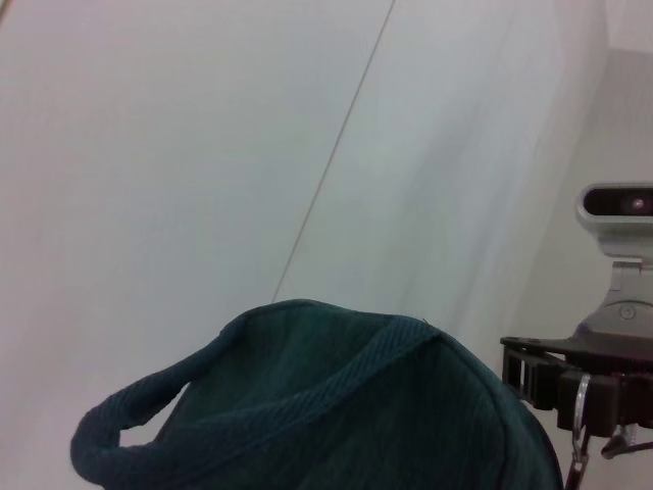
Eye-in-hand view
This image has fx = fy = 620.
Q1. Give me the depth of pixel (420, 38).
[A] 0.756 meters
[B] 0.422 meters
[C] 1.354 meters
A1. A

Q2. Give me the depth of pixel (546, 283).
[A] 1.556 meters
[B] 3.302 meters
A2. A

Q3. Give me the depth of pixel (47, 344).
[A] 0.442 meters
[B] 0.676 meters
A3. A

